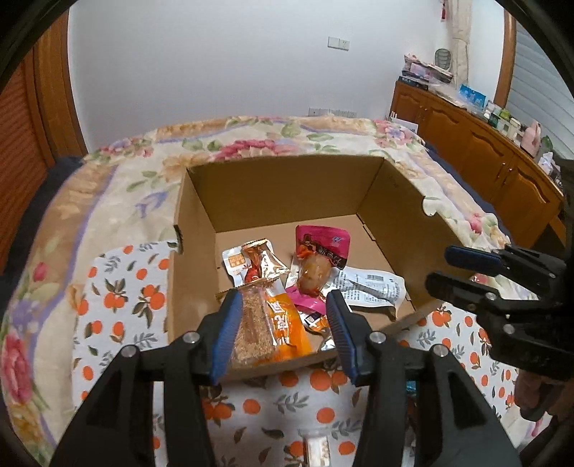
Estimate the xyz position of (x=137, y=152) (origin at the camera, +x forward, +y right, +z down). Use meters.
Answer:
(0.561, -0.483, -0.282)

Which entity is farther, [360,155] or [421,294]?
[360,155]

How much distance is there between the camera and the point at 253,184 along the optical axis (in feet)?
0.979

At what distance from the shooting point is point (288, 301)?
251mm

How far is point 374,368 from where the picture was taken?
6.3cm

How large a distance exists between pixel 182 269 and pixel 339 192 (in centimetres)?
27.0

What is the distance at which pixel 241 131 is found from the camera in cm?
68.3

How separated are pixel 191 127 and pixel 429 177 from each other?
0.855 meters

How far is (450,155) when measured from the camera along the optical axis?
110.2cm

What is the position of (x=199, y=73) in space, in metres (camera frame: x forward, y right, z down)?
(1.074, -0.565, -1.088)

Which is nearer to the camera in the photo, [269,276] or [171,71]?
[269,276]

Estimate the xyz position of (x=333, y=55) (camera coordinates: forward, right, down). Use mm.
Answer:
(1163, 347, -1324)

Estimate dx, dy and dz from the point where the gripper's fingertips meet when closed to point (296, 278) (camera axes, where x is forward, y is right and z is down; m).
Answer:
(0.164, 0.015, 0.019)

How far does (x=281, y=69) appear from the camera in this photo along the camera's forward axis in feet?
3.936

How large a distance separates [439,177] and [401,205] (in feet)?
1.724

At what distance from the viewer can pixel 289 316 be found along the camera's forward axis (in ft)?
0.785

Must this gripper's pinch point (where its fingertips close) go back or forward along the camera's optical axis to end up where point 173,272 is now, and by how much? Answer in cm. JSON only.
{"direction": "forward", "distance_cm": 2.3}

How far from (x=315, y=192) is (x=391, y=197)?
12.2 cm

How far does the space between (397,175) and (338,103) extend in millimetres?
1558

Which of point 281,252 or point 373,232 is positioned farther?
point 373,232

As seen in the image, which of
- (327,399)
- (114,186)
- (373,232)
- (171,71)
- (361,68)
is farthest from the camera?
(361,68)

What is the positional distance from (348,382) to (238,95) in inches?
64.03

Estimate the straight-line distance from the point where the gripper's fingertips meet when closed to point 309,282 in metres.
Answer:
0.131

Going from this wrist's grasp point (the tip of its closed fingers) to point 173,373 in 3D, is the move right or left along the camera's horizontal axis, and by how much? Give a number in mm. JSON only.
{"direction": "left", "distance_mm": 36}

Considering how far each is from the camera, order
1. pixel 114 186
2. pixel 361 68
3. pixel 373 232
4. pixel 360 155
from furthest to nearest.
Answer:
pixel 361 68, pixel 114 186, pixel 373 232, pixel 360 155

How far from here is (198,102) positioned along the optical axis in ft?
4.022

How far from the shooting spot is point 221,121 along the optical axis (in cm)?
71.7
